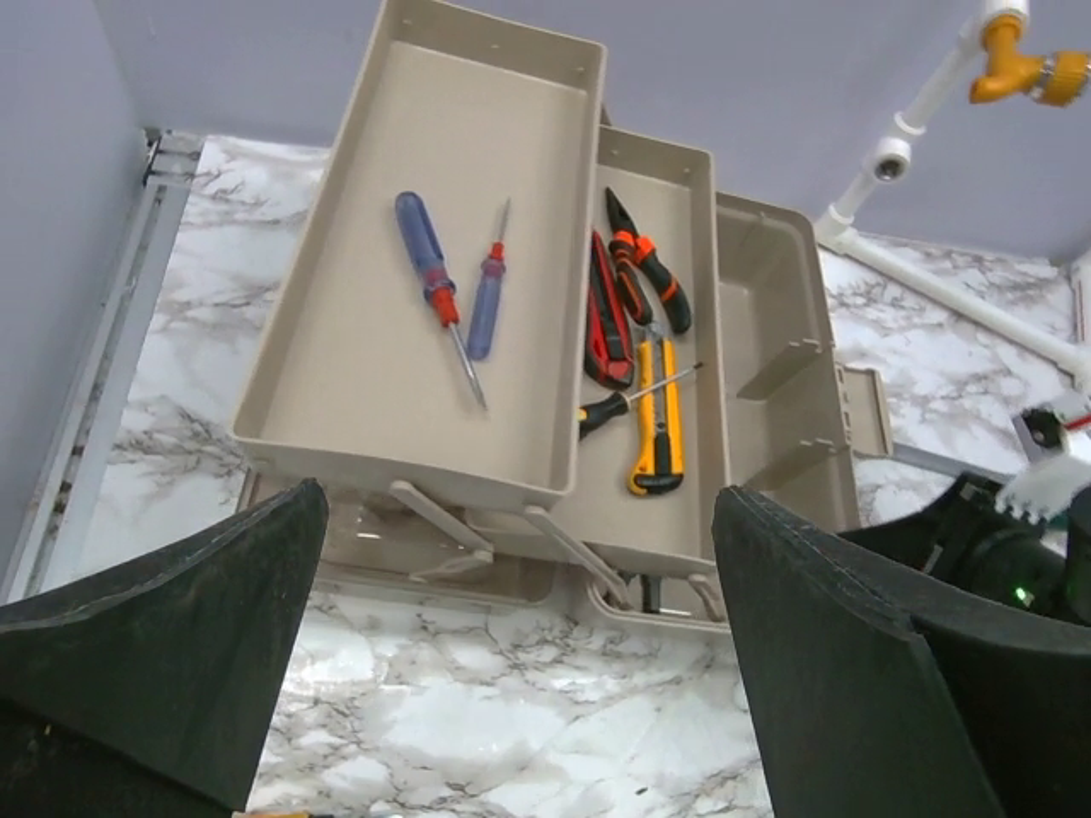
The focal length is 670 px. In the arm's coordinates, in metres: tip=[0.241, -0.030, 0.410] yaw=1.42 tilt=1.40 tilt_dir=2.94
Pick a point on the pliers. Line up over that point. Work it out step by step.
Pliers: pixel (631, 247)
Going straight down, the gripper lands at: (412, 704)
Offset right in the image ≈ 0.132 m
Offset up in the image ≈ 0.324 m
Image right, in the arm's axes = (cos(yaw), sin(yaw)) = (cos(1.42), sin(1.42)) = (0.150, 0.989)
Image up, in the arm's axes = (-sin(yaw), cos(yaw)) = (-0.989, 0.150)
Move = offset right * image right + offset up * image up = 0.132 * (0.150, 0.989) + 0.324 * (-0.989, 0.150) = (-0.301, 0.179) m
Target = tip + move = (0.241, -0.030) + (-0.301, 0.179) = (-0.060, 0.149) m
Length of the move = sqrt((-0.301)^2 + 0.179^2) = 0.350 m
Lined up before the move (within 0.02 m)? 0.350 >= 0.02, so no
